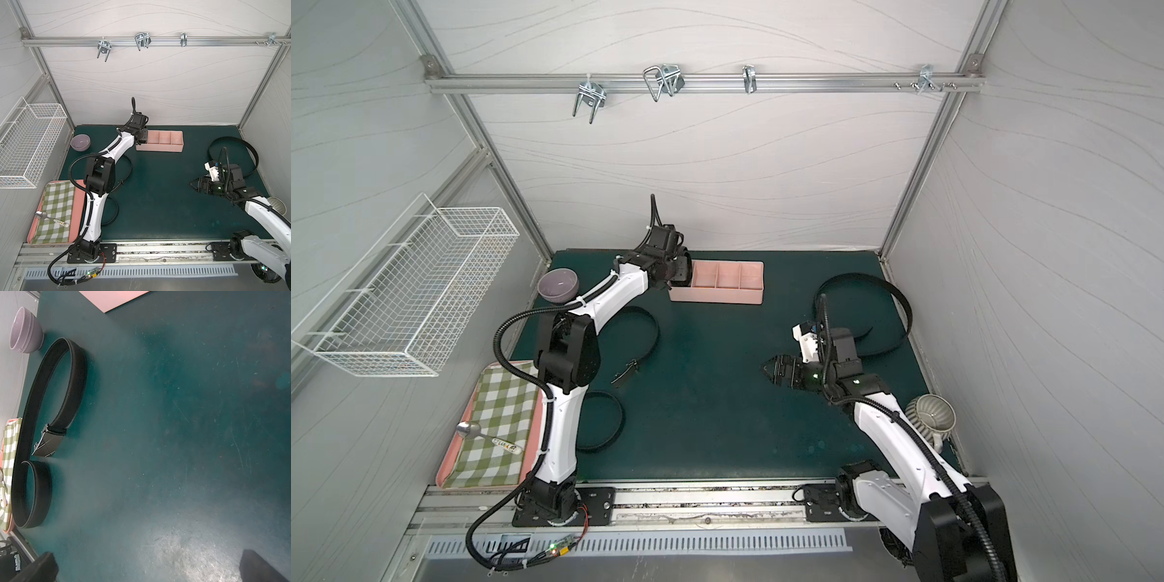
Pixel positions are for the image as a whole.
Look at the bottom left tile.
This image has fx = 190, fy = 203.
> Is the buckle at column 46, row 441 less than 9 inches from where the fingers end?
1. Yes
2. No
2.
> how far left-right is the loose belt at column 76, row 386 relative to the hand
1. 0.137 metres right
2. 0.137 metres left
2.
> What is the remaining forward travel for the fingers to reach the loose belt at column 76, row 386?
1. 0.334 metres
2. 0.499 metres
1.
